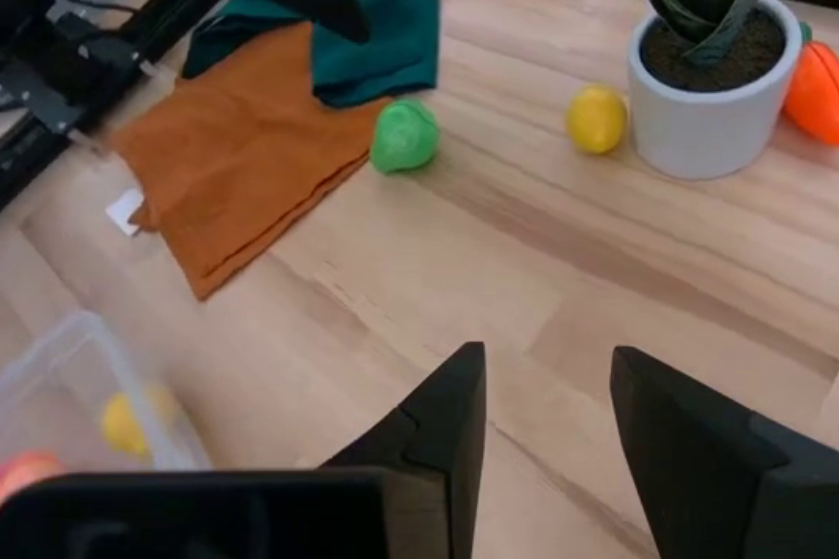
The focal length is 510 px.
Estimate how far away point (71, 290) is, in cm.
46.3
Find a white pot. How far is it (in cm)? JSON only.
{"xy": [701, 131], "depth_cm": 30.6}
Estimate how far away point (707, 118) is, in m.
0.295
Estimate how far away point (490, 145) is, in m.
0.407
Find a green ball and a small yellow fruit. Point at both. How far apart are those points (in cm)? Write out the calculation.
Green ball: pixel (406, 136), depth ≈ 38.3 cm
Small yellow fruit: pixel (598, 117), depth ≈ 34.5 cm
Difference across the image ≈ 13.6 cm
Depth difference = 38.3 - 34.5 = 3.8 cm
Distance = √(difference across the image² + depth difference²) = √(13.6² + 3.8²) = 14.1 cm
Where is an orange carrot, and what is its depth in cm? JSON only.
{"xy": [819, 107], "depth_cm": 31.5}
